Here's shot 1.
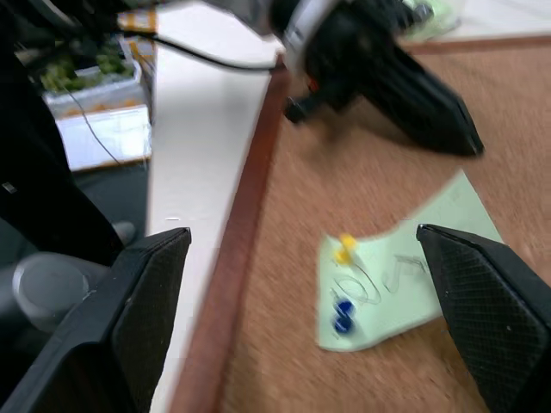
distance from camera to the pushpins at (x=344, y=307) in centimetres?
Close to 12.7 centimeters.
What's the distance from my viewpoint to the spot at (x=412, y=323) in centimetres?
12.5 centimeters.
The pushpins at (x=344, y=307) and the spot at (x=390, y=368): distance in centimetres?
Straight line: 2.5 centimeters.
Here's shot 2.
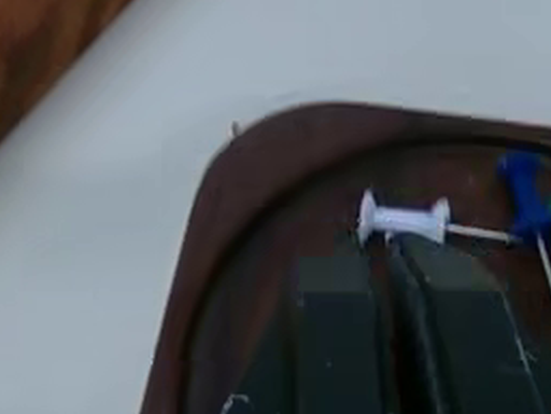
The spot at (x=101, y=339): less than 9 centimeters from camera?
nope
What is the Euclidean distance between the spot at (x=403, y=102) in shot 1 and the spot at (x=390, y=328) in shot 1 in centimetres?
The distance is about 11.7 centimeters.
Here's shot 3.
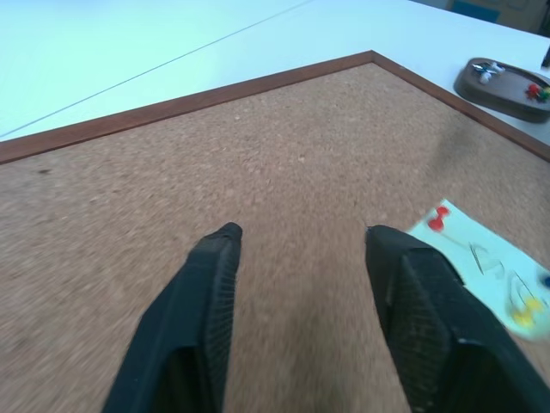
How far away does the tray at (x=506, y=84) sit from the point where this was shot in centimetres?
That's 32.4 centimeters.
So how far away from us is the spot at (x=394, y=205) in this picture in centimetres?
Roughly 19.1 centimeters from the viewpoint.
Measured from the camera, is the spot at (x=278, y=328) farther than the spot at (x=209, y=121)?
nope
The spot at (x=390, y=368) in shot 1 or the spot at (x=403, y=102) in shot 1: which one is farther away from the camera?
Probably the spot at (x=403, y=102) in shot 1.
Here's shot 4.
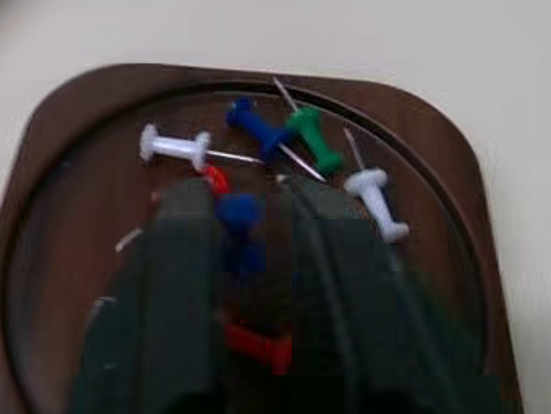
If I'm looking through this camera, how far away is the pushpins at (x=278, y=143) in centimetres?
Its depth is about 13.5 centimeters.
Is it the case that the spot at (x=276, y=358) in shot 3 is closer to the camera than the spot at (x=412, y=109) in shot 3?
yep
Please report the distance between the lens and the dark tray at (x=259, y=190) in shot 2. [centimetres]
The depth is 13.4 centimeters.
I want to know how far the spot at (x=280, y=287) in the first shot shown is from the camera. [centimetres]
It's 14.3 centimeters away.
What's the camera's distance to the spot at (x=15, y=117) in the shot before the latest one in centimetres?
Around 22.4 centimeters.
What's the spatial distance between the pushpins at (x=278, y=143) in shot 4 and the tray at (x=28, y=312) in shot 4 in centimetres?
It's about 6.0 centimeters.
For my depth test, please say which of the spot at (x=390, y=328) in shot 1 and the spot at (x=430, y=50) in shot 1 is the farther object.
The spot at (x=430, y=50) in shot 1 is further.
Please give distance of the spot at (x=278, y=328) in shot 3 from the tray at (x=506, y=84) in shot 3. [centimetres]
Looks like 33.8 centimeters.
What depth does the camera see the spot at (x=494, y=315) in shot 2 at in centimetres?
Close to 7.4 centimeters.
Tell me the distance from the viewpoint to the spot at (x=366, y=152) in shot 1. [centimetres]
Roughly 19.7 centimeters from the viewpoint.
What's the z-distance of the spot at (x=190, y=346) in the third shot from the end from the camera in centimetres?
12.6 centimeters from the camera.
